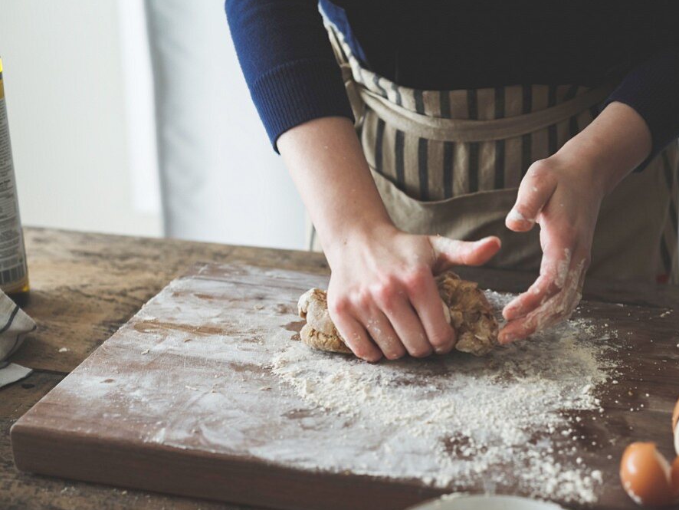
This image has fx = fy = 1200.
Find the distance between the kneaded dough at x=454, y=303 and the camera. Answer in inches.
41.6 in
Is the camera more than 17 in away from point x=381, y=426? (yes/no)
yes
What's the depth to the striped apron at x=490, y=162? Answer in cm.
123.5 cm
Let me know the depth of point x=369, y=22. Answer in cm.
120.4 cm
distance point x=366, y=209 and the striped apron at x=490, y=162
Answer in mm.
225 mm
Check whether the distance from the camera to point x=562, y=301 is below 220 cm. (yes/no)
yes
